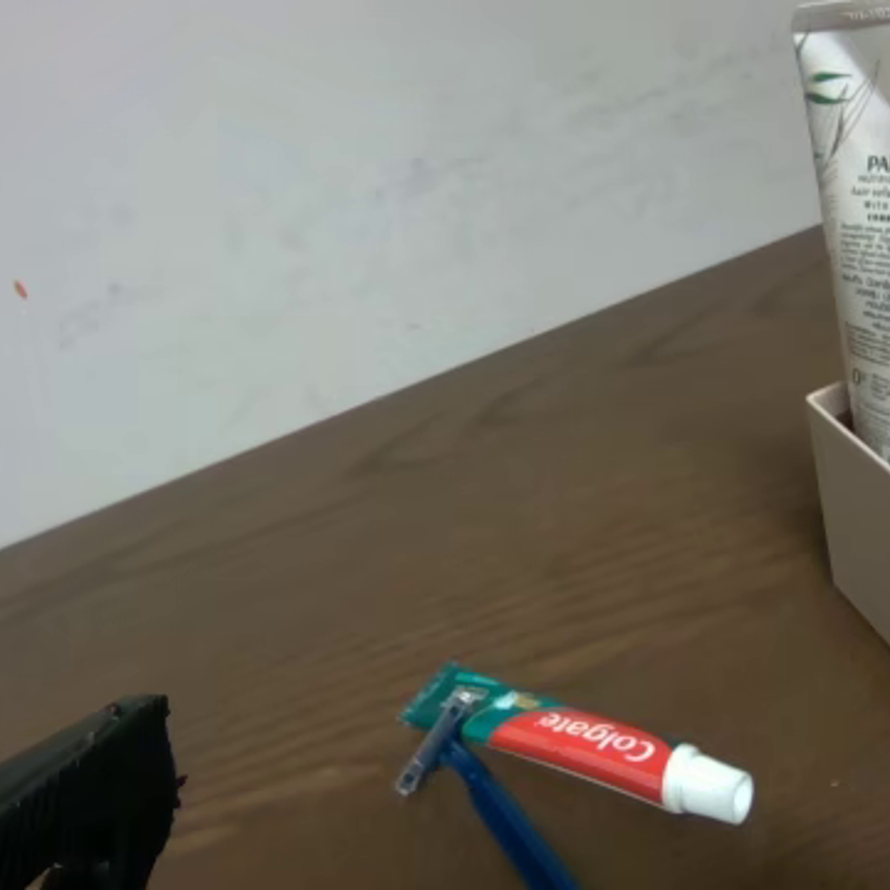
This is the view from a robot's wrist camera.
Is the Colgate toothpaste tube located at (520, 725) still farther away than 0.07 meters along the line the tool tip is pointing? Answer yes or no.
yes
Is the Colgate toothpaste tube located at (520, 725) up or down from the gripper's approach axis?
down
